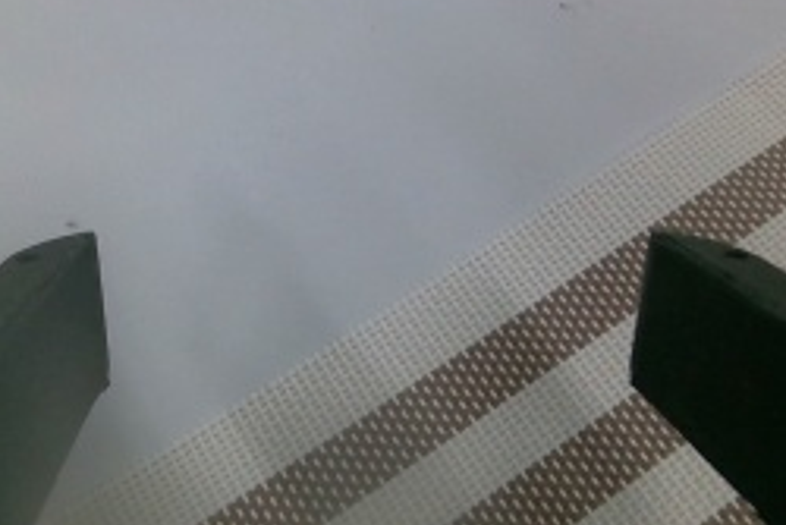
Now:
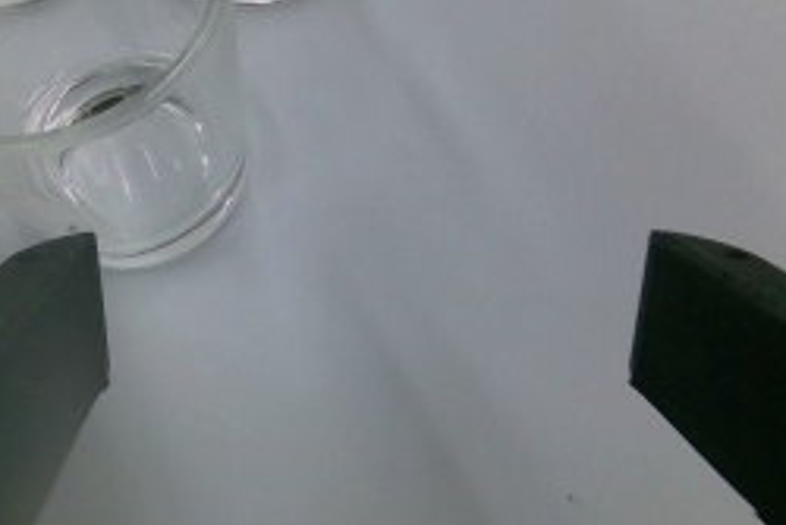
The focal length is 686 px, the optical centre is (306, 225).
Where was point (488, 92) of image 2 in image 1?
out of view
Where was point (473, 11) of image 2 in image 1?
out of view
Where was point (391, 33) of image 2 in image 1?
out of view
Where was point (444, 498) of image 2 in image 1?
[429, 27]
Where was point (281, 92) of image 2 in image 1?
out of view
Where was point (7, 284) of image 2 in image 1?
on the gripper
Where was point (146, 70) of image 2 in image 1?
out of view
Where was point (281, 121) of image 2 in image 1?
out of view
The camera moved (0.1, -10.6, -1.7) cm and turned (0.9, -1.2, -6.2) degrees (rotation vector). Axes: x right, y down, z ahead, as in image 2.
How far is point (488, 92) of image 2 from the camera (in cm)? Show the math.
In image 1: out of view, so can't triangulate
Depth by eye: about 21.0 cm
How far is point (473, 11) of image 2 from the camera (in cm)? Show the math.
In image 1: out of view, so can't triangulate
Depth by eye: about 22.1 cm
